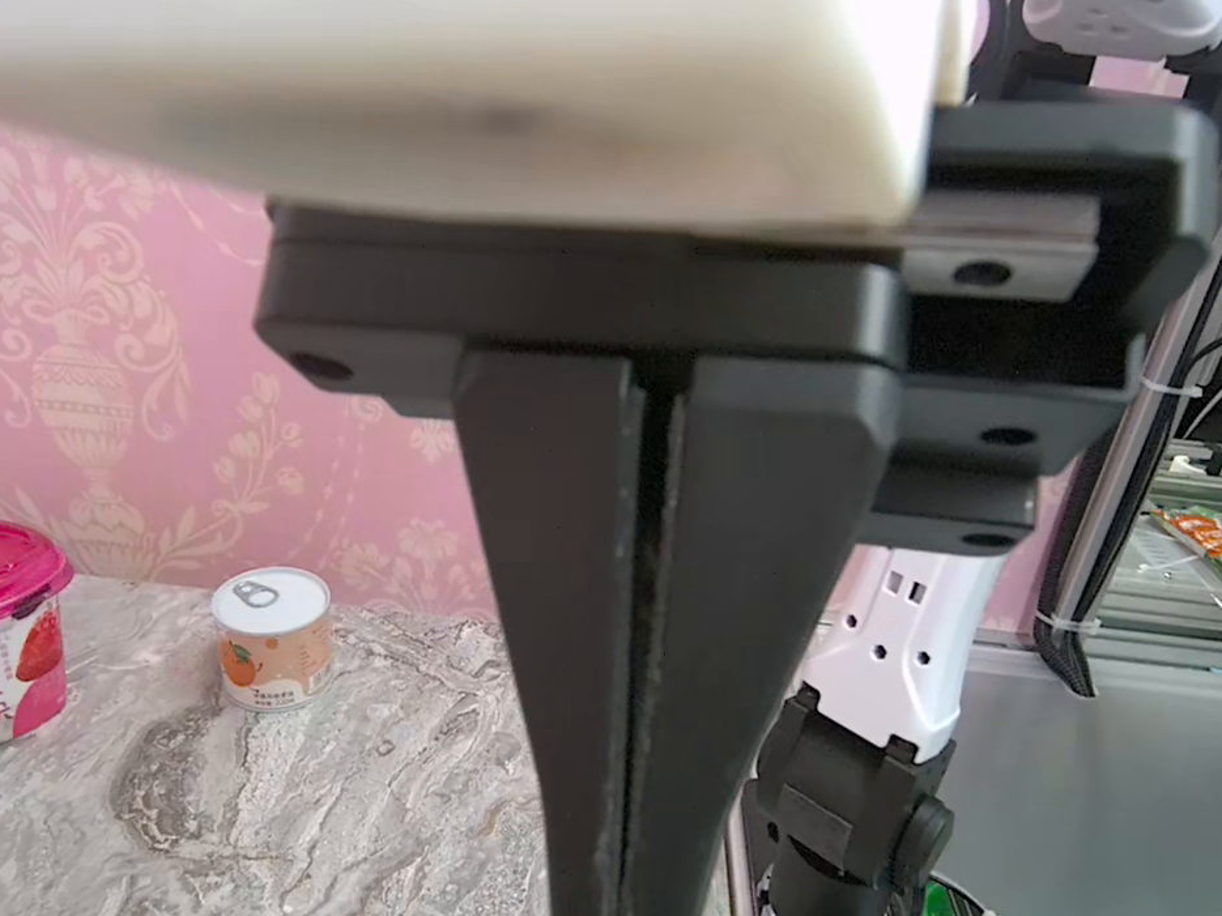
Operator: Jaw opening for the small can? In cm, please.
Robot: The small can measures 7.2 cm across.
